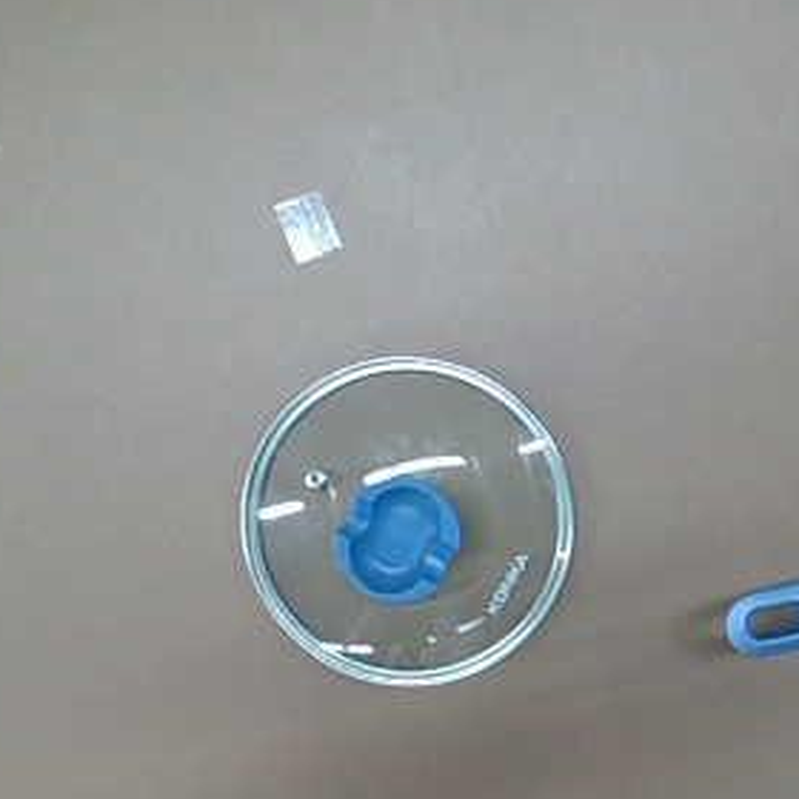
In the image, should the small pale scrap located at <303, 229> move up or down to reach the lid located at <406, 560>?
Down.
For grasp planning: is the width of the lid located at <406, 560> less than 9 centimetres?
No.
